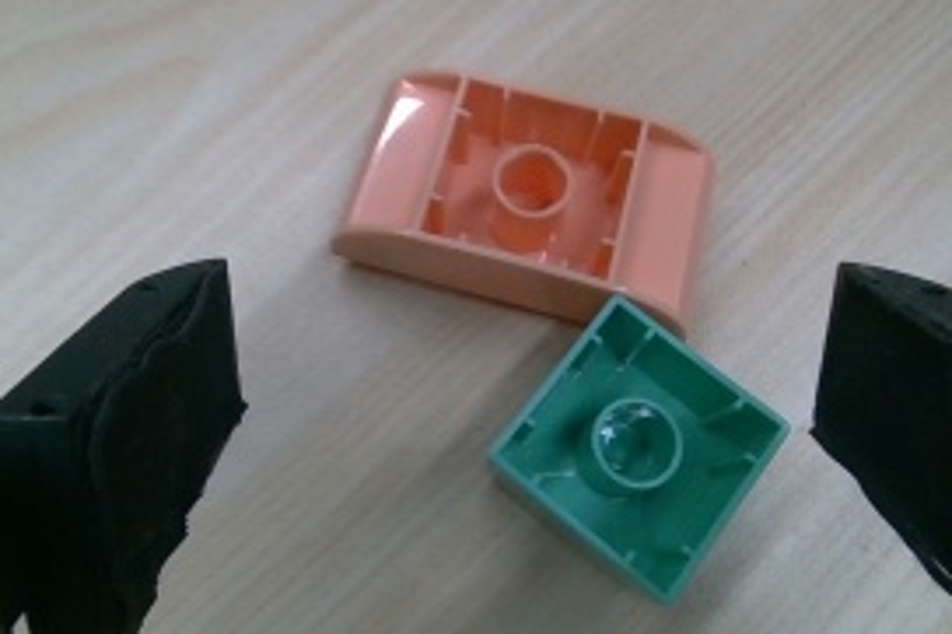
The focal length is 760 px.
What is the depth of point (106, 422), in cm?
6.6
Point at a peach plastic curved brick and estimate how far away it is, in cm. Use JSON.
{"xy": [530, 204], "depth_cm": 13.0}
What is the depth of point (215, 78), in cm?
15.6
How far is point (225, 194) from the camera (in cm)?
14.7
